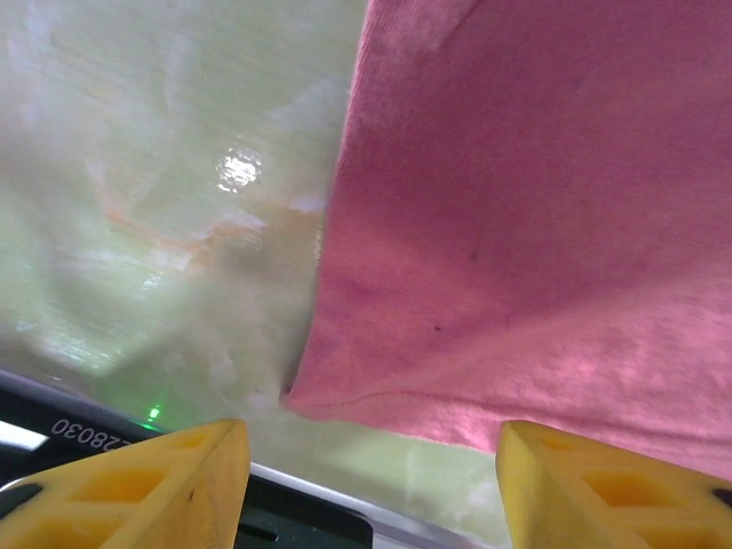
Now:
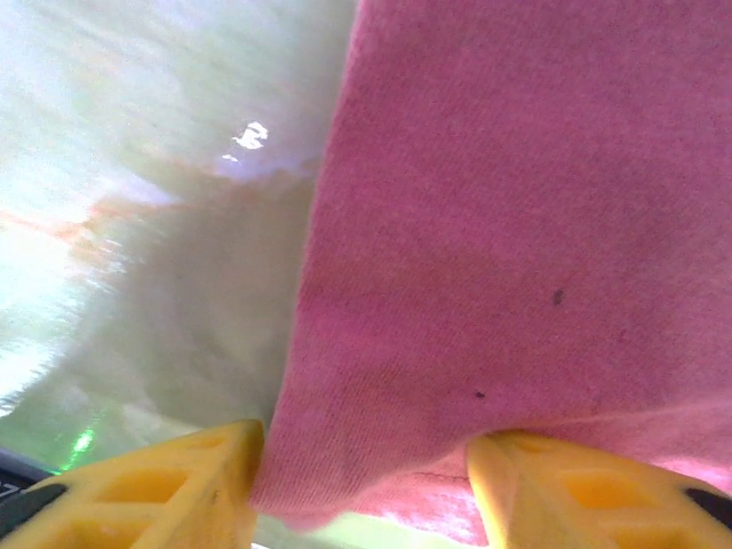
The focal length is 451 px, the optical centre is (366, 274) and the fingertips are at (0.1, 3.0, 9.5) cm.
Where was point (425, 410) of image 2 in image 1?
[402, 342]
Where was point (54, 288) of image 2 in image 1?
[177, 283]
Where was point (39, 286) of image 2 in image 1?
[166, 282]
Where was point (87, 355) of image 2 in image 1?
[191, 330]
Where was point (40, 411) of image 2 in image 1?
[148, 374]
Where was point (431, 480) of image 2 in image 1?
[421, 398]
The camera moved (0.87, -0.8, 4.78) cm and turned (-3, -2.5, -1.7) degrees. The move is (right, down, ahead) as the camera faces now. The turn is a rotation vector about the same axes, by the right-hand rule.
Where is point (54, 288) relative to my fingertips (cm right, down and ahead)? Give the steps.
Match in image 1: (177, 283)
Lens distortion: small
Without the rotation = (177, 283) rotated by (3, 2.5, 1.7) degrees = (200, 254)
Shift in x = 200 - 54 = 146 px
Pixels from centre = 200 - 366 = -166 px
Depth = (focal length * move right - pixels from centre * move ahead) / shift = (451 * 0.87 - (-166) * 4.78) / 146 = (392.37 - (-793.48)) / 146 = 1185.85 / 146 = 8.1 cm
Right of the camera = (x - centre x) * depth / focal length = (54 - 366) * 8.1 / 451 = -5.6 cm
Down from the camera = (y - centre y) * depth / focal length = (288 - 274) * 8.1 / 451 = 0.3 cm
Offset = (right, down, depth) - fingertips = (-5.6, 0.3, 8.1) - (0.1, 3.0, 9.5) = (-5.7, -2.7, -1.4) cm
Between the fingers? no
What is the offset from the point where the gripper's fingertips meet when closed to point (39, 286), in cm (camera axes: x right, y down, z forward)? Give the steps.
Match in image 1: (166, 282)
Lens distortion: small
Without the rotation = (166, 282) rotated by (3, 2.5, 1.7) degrees = (189, 253)
Shift in x = 189 - 39 = 150 px
Pixels from centre = 189 - 366 = -177 px
Depth = (focal length * move right - pixels from centre * move ahead) / shift = (451 * 0.87 - (-177) * 4.78) / 150 = (392.37 - (-846.06)) / 150 = 1238.43 / 150 = 8.3 cm
Right of the camera = (x - centre x) * depth / focal length = (39 - 366) * 8.3 / 451 = -6.0 cm
Down from the camera = (y - centre y) * depth / focal length = (286 - 274) * 8.3 / 451 = 0.2 cm
Offset = (right, down, depth) - fingertips = (-6.0, 0.2, 8.3) - (0.1, 3.0, 9.5) = (-6.1, -2.8, -1.2) cm
Between the fingers? no
